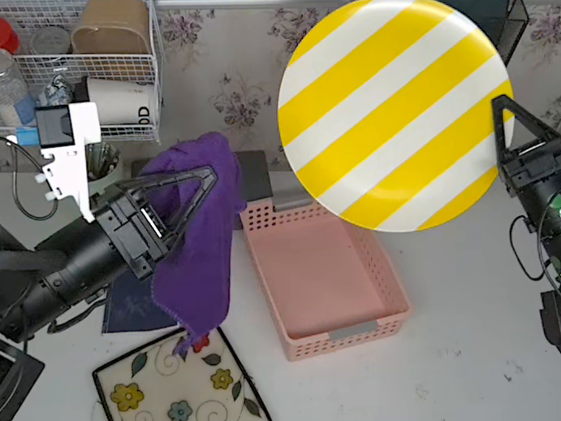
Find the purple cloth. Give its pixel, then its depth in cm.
(205, 251), 50.7 cm
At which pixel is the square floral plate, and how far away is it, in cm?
(170, 414), 87.8 cm
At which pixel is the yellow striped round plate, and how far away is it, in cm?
(388, 107), 63.8 cm
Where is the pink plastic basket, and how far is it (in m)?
(332, 286), 1.032 m
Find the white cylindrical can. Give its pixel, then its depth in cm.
(131, 104), 94.8 cm
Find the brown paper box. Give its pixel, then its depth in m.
(109, 25), 0.895 m
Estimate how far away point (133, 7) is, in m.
0.937
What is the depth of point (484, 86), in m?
0.636
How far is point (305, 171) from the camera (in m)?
0.626
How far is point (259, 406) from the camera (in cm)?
88.0
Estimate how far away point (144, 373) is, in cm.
92.6
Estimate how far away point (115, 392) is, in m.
0.901
